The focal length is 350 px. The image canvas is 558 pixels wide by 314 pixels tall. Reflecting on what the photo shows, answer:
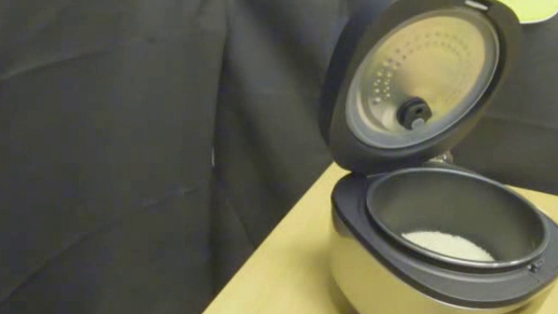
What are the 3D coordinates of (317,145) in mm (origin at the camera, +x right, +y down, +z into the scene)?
(104, -36, 928)

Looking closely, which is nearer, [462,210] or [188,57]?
[462,210]

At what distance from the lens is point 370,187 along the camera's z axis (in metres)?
0.379

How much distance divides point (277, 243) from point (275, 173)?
469 millimetres

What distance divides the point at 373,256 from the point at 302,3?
761 millimetres

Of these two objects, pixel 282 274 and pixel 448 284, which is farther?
pixel 282 274

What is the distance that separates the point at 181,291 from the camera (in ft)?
2.995

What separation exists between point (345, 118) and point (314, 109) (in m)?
0.582

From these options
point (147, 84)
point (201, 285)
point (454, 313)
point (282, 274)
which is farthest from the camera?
point (201, 285)

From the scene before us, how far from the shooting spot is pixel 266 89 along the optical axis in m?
0.920

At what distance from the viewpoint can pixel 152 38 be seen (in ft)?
2.434

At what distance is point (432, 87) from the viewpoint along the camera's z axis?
391 millimetres

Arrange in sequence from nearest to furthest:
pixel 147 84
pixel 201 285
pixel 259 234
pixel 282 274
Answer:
1. pixel 282 274
2. pixel 147 84
3. pixel 201 285
4. pixel 259 234

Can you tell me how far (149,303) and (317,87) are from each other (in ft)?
2.595

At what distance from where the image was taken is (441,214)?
0.431 metres

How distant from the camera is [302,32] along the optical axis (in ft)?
2.774

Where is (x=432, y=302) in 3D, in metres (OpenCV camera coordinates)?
(0.119, 0.135, 0.235)

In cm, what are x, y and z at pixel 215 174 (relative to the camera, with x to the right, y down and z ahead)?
(-20.2, 5.6, 106.8)

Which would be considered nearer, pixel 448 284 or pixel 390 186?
pixel 448 284

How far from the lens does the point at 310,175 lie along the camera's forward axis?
0.968 metres

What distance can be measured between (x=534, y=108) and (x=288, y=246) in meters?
0.680

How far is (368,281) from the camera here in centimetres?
29.9

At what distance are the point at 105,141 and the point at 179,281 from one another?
0.483 metres
